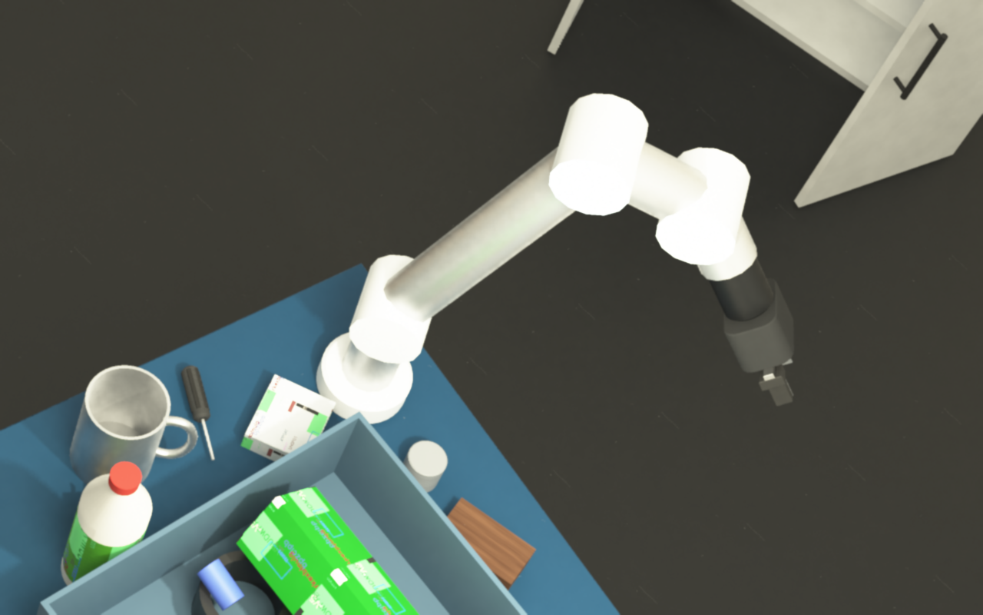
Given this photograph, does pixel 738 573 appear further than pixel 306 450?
Yes

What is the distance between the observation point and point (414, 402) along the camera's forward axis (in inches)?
110.03

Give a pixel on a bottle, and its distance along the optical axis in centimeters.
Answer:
[107,521], 244.4 centimeters

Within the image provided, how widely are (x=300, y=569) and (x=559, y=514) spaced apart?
1.21m

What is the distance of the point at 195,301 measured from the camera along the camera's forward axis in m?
3.71

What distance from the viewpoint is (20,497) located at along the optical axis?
2602 mm

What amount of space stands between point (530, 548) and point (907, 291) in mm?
1560

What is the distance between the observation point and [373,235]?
12.656 feet

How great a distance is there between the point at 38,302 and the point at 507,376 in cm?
69.6

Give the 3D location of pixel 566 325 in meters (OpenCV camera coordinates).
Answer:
(0.114, 0.027, 3.867)

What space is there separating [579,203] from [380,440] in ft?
1.25

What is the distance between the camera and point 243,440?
8.845 feet

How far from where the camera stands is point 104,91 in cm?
386.4

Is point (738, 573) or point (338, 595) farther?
point (738, 573)

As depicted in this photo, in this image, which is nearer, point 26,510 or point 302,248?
point 26,510

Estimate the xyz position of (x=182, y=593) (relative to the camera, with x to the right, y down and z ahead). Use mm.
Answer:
(-315, 291, 2591)

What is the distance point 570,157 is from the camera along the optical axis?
2343 mm

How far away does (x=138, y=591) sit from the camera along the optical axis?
2.58 meters
